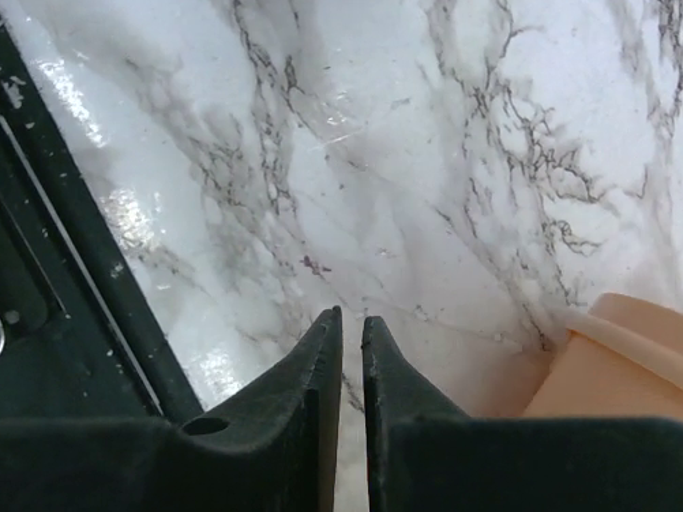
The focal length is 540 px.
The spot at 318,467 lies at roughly 11.3 cm from the camera.
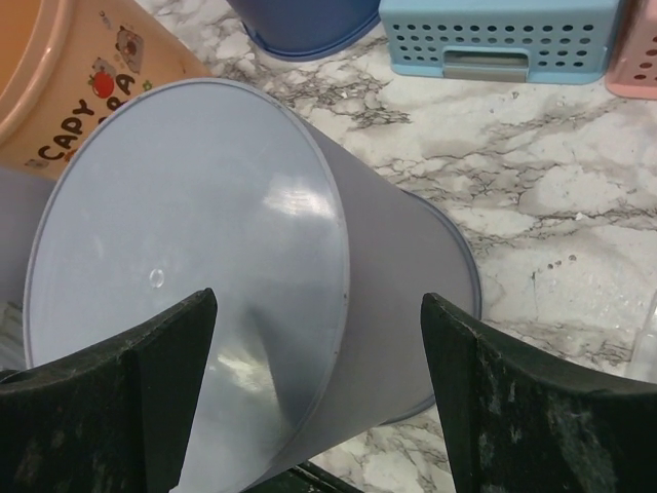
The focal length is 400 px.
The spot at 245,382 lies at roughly 15.6 cm from the camera.
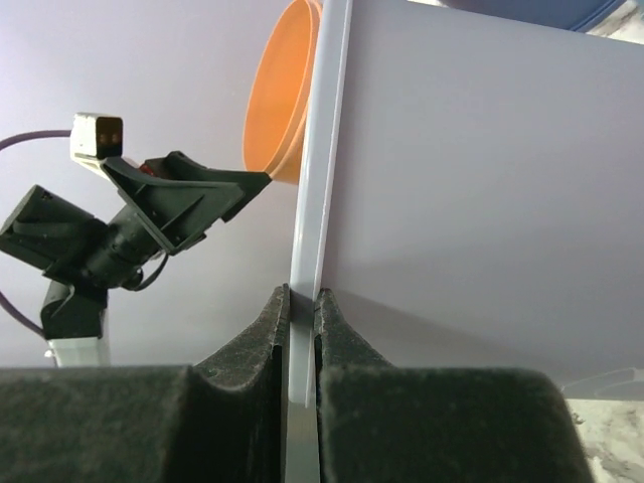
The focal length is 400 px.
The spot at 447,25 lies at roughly 14.4 cm from the camera.
